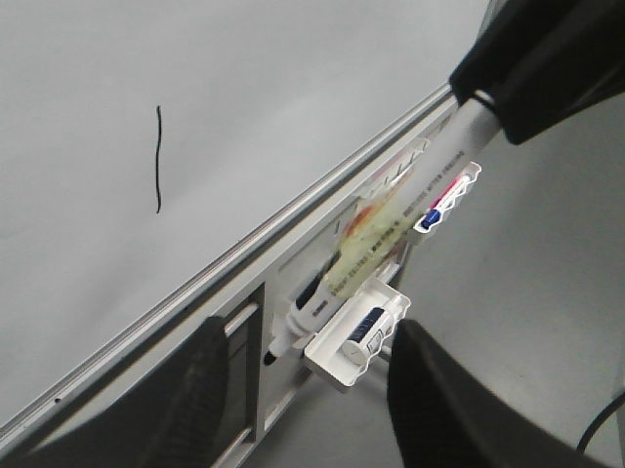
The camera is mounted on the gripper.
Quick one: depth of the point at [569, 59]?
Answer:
15.1 cm
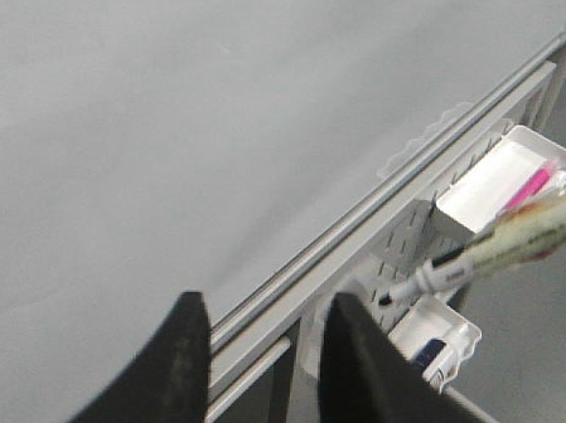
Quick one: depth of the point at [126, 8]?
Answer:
18.3 cm
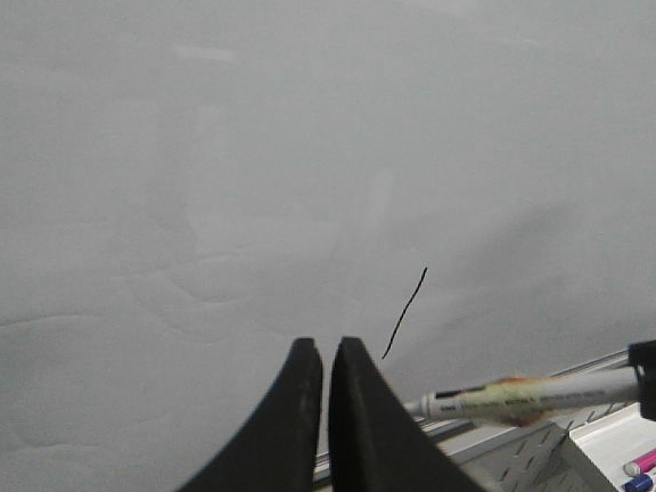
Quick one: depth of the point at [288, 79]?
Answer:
20.3 cm
